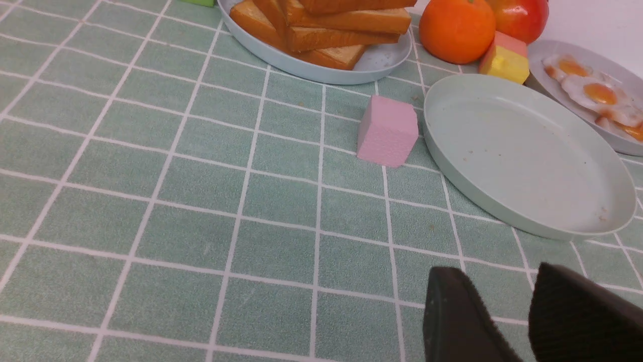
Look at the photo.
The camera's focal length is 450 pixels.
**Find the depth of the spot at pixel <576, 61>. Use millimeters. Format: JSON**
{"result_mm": 555}

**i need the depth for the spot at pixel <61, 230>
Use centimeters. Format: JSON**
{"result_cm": 22.2}

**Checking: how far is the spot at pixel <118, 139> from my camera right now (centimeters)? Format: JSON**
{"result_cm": 27.3}

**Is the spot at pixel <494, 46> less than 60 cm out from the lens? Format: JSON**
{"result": true}

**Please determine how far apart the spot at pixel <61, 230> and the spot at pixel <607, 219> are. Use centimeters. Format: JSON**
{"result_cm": 37.5}

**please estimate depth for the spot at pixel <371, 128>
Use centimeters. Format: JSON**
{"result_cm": 31.1}

